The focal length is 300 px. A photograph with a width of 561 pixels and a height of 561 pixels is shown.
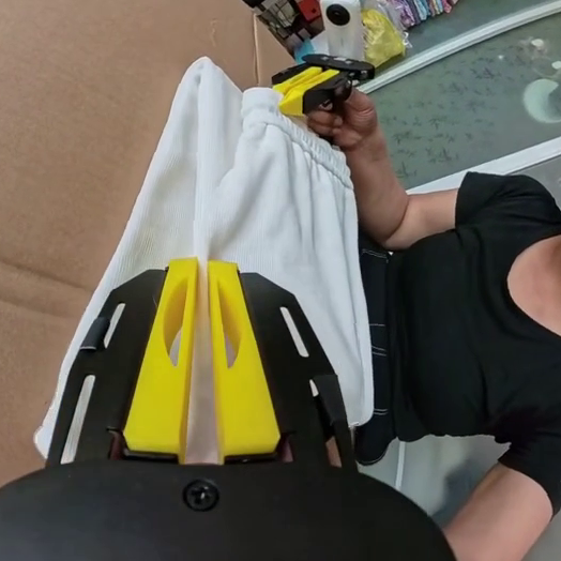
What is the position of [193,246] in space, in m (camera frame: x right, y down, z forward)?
(-0.078, -0.031, 0.262)

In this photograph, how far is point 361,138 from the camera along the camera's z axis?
480 mm

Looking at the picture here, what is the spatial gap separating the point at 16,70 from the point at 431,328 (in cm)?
71.4

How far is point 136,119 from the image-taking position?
0.25 m

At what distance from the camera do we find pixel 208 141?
29.8cm

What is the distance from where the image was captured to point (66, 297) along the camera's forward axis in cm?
17.5

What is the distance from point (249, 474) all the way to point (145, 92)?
355 millimetres

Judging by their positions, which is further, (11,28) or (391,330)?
(391,330)

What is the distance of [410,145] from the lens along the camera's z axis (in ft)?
6.60

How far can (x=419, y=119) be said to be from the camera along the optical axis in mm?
2010

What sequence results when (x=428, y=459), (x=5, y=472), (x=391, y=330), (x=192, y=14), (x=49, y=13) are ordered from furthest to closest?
(x=428, y=459), (x=391, y=330), (x=192, y=14), (x=49, y=13), (x=5, y=472)

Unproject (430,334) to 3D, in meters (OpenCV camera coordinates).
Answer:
(0.298, 0.104, 0.562)

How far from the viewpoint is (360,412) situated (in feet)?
1.35

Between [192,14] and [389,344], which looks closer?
[192,14]

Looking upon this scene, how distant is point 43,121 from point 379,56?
273.3 cm

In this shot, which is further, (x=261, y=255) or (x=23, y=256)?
(x=261, y=255)

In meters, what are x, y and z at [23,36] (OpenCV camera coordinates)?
(-0.221, -0.233, 0.147)

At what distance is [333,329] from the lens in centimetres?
36.1

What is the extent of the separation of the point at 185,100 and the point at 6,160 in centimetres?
21.9

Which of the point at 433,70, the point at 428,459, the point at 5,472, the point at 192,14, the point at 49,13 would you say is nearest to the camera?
the point at 5,472

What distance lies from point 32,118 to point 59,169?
0.05 m

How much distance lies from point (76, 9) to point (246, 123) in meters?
0.26

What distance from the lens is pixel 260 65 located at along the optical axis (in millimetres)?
554
